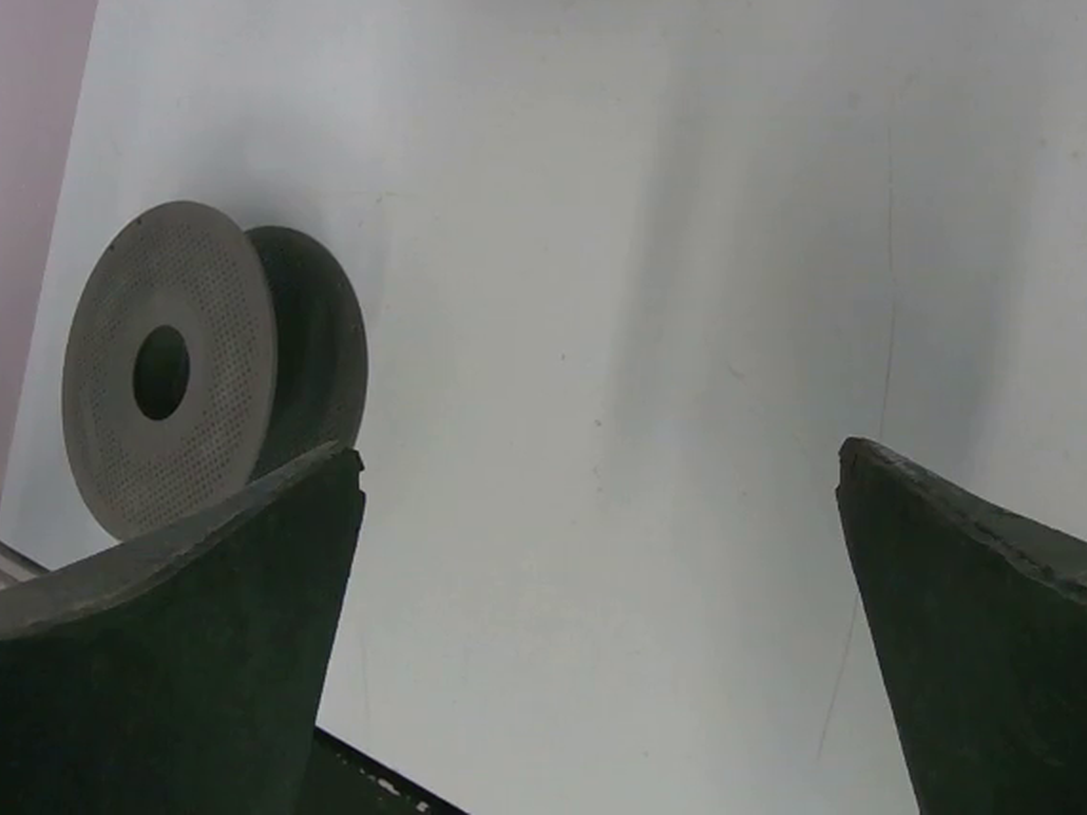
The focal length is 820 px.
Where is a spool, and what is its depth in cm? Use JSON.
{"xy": [217, 331], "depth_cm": 44.0}
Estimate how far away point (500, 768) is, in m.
0.404
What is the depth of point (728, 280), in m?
0.368
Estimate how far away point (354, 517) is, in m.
0.144
